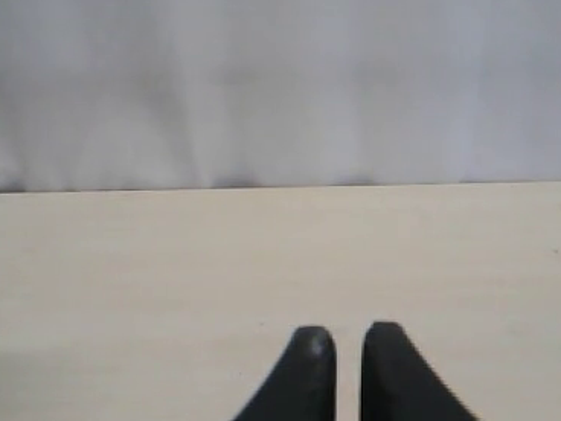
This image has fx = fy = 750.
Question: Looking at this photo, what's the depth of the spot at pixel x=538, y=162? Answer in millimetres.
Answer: From where the picture was taken, the spot at pixel x=538, y=162 is about 702 millimetres away.

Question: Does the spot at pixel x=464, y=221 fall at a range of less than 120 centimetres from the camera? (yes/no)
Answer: Yes

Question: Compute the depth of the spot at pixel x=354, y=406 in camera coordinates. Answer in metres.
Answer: Measured from the camera, the spot at pixel x=354, y=406 is 0.433 metres away.

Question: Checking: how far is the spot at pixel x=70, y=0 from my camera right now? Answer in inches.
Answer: From where the picture was taken, the spot at pixel x=70, y=0 is about 25.4 inches away.

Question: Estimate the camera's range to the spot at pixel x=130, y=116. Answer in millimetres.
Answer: In this image, the depth of the spot at pixel x=130, y=116 is roughly 696 millimetres.

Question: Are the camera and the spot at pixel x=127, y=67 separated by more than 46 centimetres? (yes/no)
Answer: Yes

